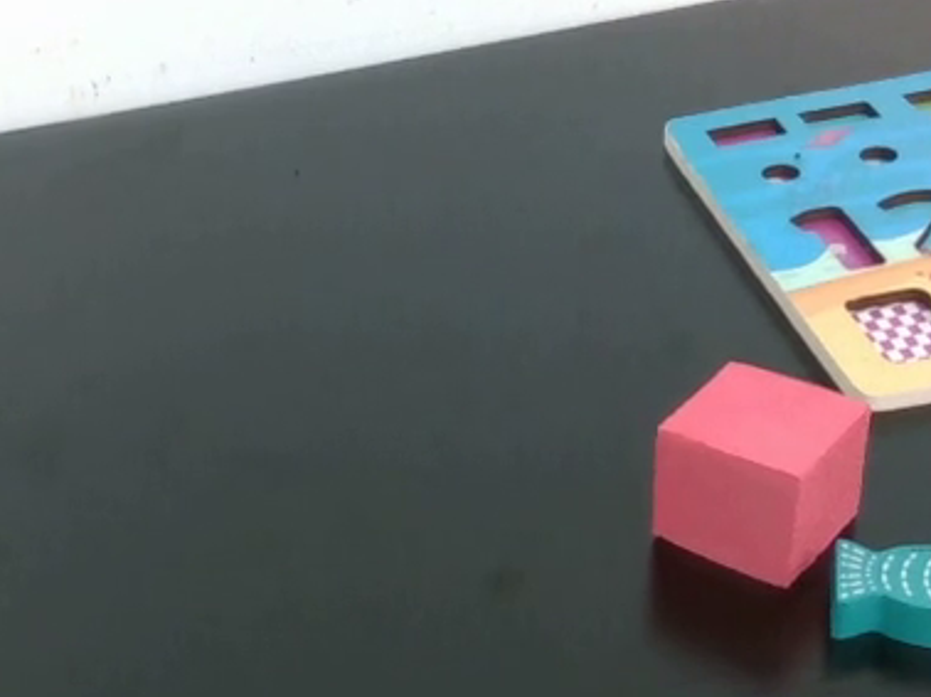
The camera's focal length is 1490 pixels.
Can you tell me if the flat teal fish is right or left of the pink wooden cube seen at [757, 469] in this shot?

right

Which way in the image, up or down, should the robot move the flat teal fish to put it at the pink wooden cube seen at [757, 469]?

up

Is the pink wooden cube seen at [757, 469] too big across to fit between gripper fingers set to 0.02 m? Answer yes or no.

yes

